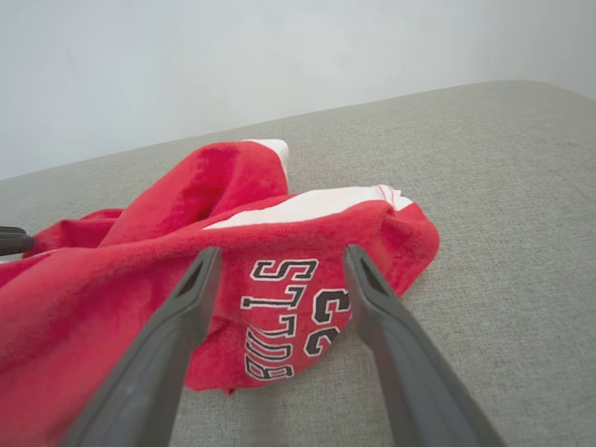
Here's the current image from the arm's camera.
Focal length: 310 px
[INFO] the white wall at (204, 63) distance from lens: 57.7 cm
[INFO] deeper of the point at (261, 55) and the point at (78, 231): the point at (261, 55)
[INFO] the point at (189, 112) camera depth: 62.6 cm
